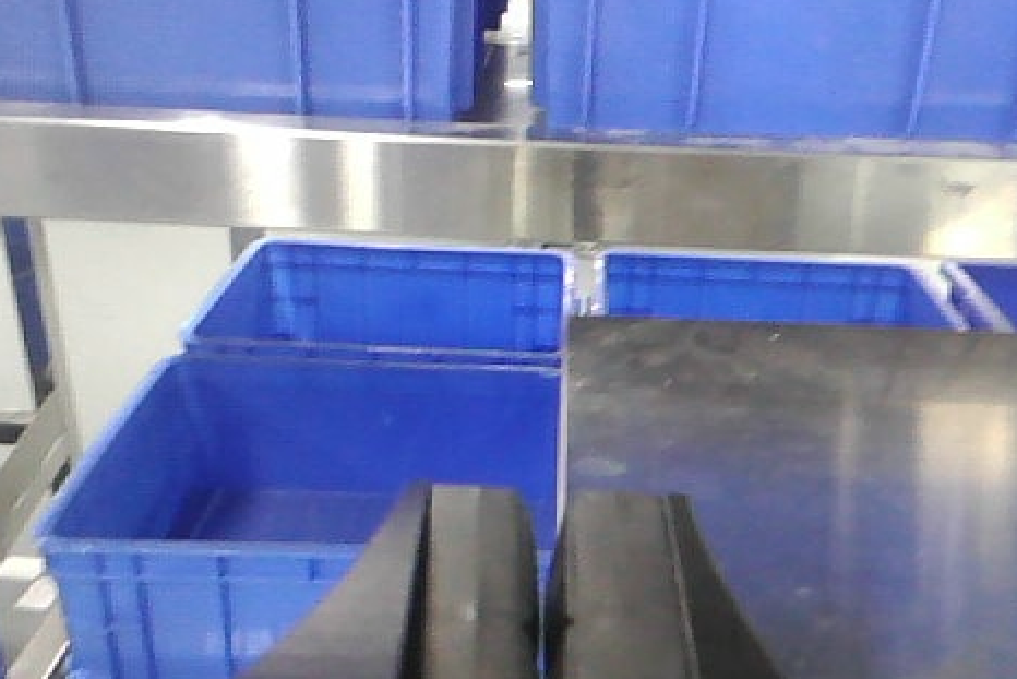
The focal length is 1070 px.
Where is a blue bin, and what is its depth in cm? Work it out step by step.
Location: (649, 284)
Edges: (604, 282), (947, 297)
Span in pixels = √((947 − 604)² + (297 − 282)²) = 343 px
Actual span ≈ 46.6 cm
Depth = focal length × actual span / span in pixels = 1070 × 46.6 / 343 = 145.4 cm
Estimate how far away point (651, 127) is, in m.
0.656
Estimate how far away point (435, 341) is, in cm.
146.8
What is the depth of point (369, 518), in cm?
114.1
